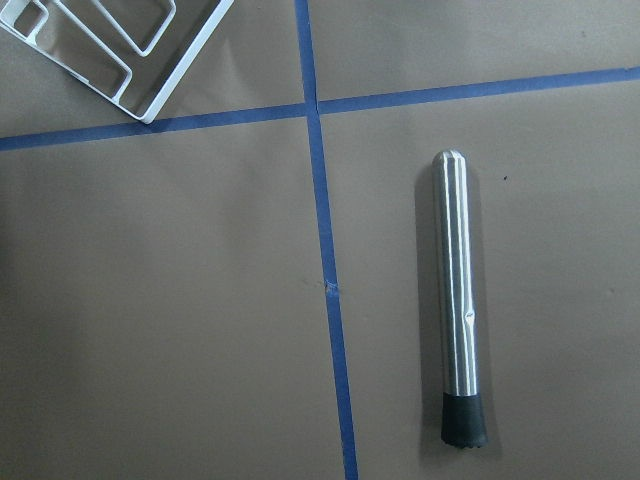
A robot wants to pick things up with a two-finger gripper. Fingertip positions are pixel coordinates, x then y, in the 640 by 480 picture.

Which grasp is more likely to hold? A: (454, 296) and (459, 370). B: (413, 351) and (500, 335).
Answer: B

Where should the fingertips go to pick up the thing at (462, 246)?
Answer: [[423, 294], [484, 289]]

